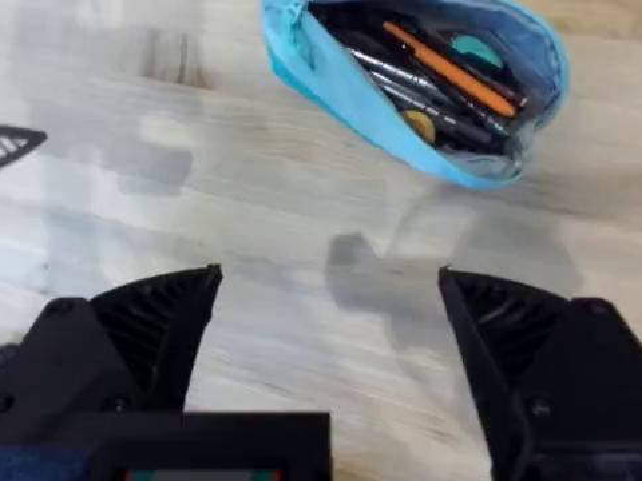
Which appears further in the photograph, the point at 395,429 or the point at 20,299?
the point at 20,299

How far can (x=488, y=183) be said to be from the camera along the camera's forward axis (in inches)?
12.16

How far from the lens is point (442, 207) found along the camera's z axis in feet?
1.30

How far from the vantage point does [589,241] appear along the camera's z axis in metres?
0.37

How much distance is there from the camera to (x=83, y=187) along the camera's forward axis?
0.48 meters

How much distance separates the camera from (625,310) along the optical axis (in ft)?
1.22

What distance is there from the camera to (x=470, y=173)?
31.0 centimetres

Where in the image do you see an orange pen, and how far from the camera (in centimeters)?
[452, 70], 34.6 centimeters

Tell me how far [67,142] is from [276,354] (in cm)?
28.9

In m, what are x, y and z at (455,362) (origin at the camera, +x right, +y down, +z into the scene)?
(0.111, 0.101, 0.404)

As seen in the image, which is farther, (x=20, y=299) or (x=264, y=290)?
(x=20, y=299)

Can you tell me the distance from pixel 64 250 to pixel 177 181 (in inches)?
5.60

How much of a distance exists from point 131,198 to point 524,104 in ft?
1.15

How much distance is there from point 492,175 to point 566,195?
0.317 ft

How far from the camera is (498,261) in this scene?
0.39 metres

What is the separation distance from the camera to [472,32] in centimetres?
34.7

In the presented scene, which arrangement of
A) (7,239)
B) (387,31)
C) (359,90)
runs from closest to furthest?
(359,90) < (387,31) < (7,239)

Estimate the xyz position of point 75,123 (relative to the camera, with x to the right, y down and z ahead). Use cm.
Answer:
(-23.8, -11.4, 47.4)

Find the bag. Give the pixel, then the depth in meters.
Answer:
(419, 80), 0.362 meters
